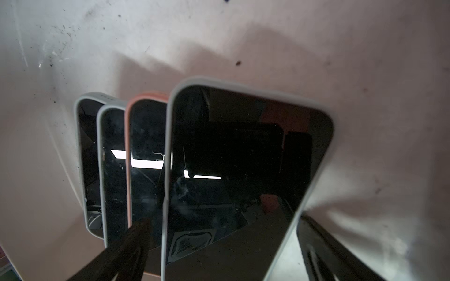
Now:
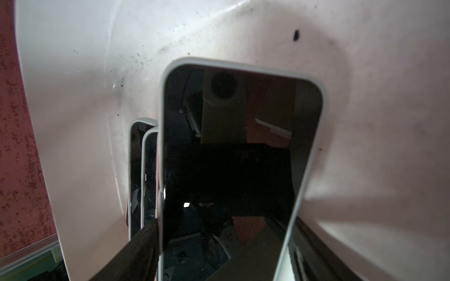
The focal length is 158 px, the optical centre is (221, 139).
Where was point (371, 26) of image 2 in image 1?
out of view
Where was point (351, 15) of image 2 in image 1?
out of view
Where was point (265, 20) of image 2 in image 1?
out of view
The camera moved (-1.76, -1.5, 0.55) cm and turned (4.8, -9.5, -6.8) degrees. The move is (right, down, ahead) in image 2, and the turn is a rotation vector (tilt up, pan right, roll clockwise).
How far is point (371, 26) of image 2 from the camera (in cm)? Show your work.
In image 1: out of view, so can't triangulate
Depth ≈ 6.1 cm
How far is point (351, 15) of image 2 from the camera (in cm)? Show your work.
In image 1: out of view, so can't triangulate
Depth ≈ 6.4 cm
